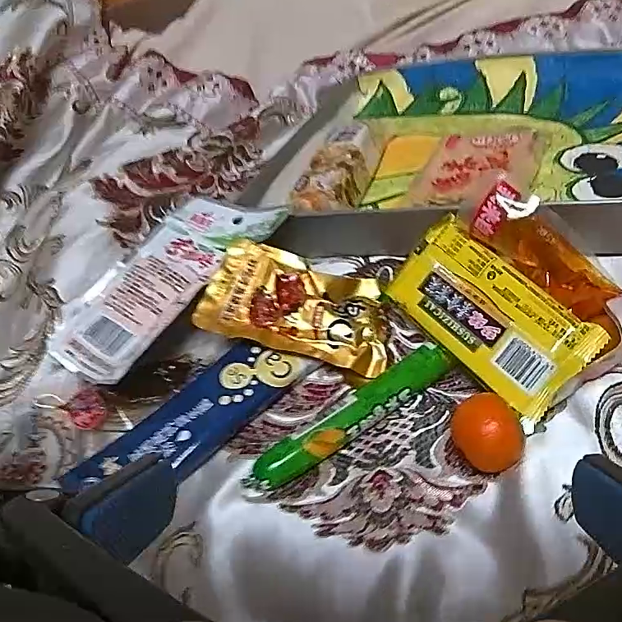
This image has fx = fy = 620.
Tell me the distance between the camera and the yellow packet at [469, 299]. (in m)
0.295m
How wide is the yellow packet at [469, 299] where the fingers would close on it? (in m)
0.050m
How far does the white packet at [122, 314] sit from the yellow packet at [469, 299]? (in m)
0.207m
